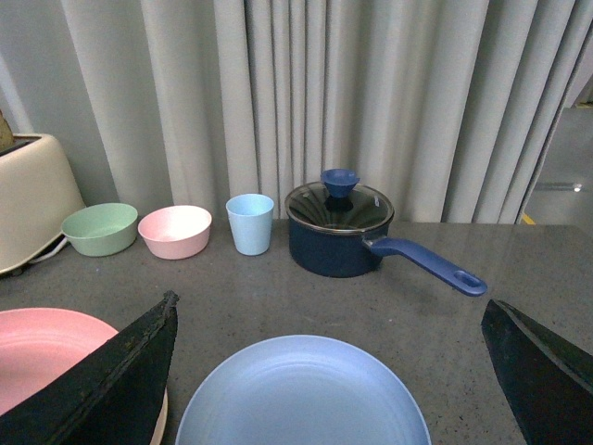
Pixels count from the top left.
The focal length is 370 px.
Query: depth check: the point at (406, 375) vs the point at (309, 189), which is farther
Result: the point at (309, 189)
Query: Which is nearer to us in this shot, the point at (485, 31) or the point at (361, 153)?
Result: the point at (485, 31)
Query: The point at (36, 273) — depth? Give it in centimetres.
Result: ~56.1 cm
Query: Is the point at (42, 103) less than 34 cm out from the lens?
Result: no
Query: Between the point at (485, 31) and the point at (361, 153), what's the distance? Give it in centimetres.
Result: ~26.6 cm
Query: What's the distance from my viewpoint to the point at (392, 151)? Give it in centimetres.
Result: ~66.6 cm
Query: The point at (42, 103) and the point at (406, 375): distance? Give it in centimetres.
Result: ~69.7 cm
